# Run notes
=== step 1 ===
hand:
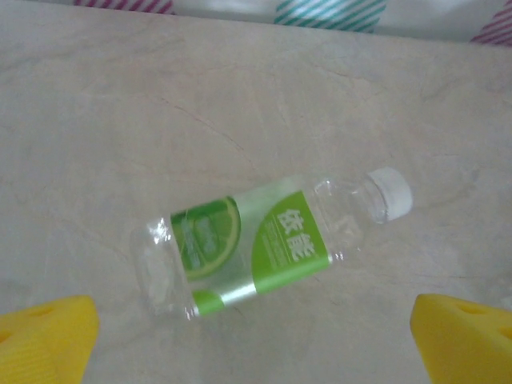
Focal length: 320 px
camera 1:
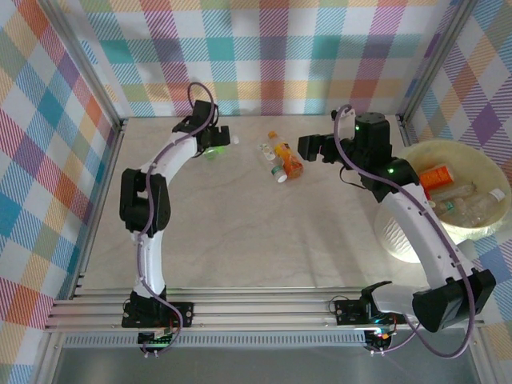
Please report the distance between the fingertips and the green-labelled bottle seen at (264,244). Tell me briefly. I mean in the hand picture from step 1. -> About 7 cm.
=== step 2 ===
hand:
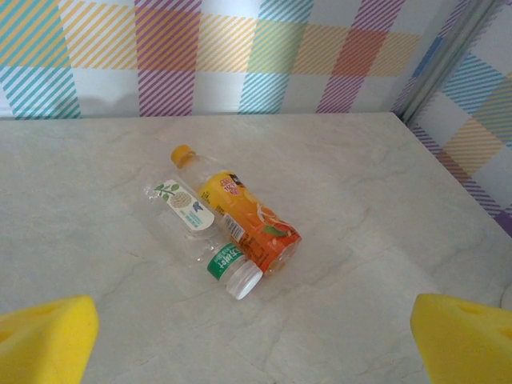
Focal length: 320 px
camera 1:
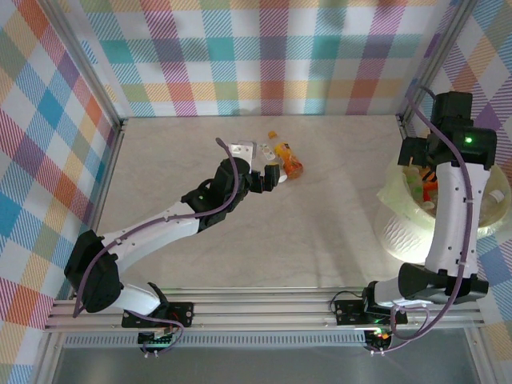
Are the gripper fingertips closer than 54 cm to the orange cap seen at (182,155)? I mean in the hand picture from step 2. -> Yes.
